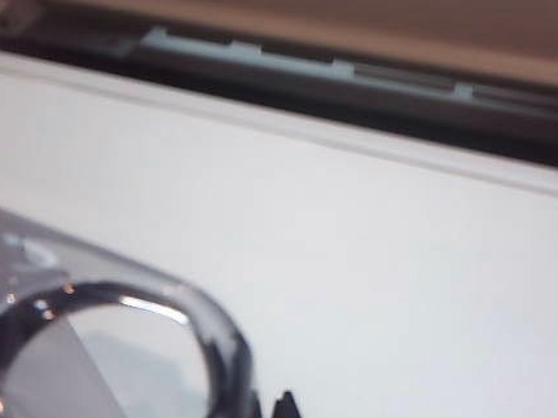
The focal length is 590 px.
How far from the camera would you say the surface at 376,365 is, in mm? 196
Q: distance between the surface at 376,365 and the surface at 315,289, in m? 0.037
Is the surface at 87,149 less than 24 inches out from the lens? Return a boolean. true
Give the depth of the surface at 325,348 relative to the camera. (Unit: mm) 202
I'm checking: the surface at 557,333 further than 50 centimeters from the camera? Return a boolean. false
